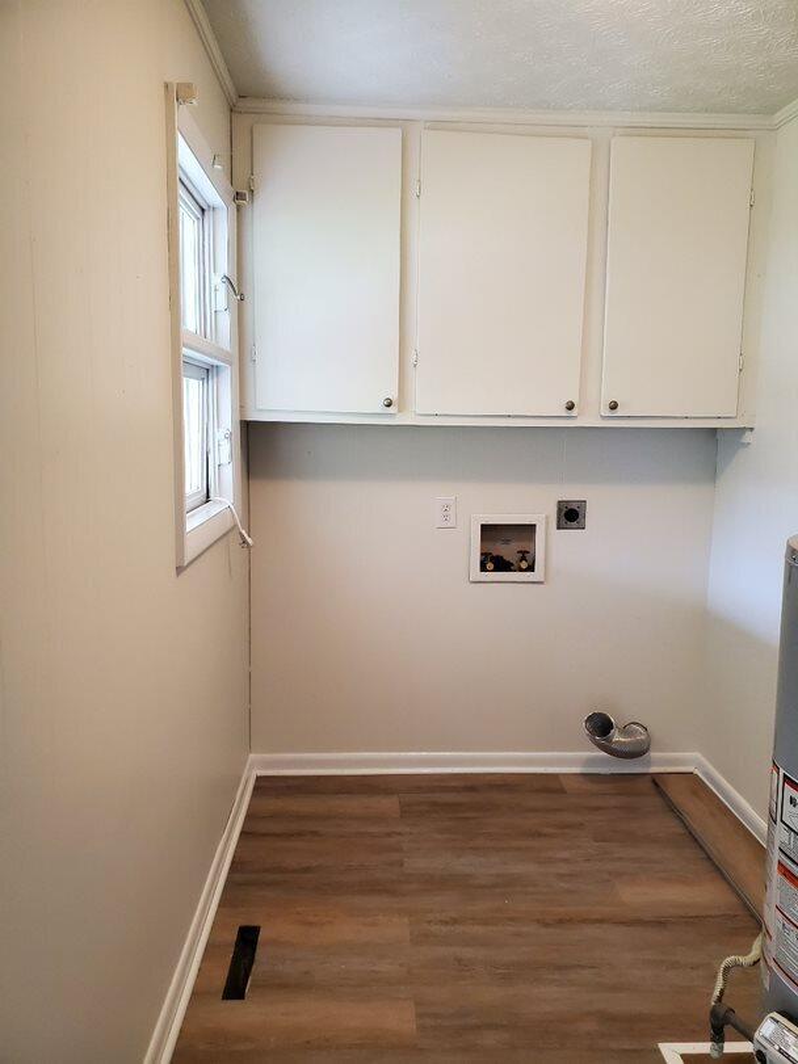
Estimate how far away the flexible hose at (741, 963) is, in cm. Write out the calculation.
Endpoints: (762, 932), (712, 1006)
Real size ≈ 16.9 cm
Size in pixels = √((762 − 712)² + (1006 − 932)²) = 89 px
Focal length ≈ 710 px
Depth = focal length × real size ÷ size in pixels = 710 × 16.9 ÷ 89 = 134.8 cm
